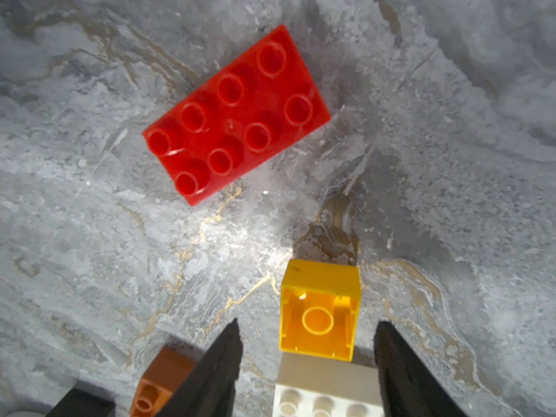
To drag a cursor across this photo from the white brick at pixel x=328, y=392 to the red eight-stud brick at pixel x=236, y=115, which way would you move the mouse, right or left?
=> left
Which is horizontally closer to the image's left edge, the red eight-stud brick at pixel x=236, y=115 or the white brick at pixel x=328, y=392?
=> the red eight-stud brick
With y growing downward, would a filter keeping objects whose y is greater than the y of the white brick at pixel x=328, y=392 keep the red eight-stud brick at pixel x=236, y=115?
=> no
